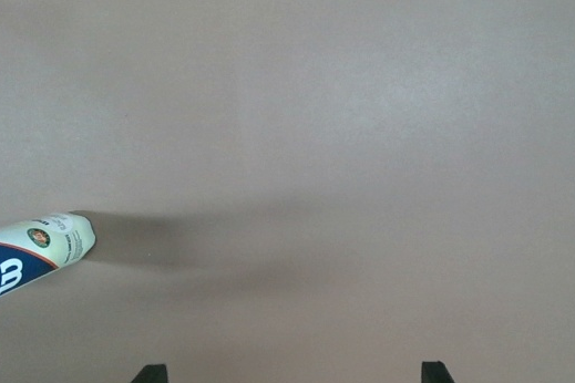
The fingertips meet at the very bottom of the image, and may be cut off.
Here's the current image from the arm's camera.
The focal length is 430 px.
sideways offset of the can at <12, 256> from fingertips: Left: 32.2 centimeters.
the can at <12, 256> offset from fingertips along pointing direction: 29.8 centimeters.
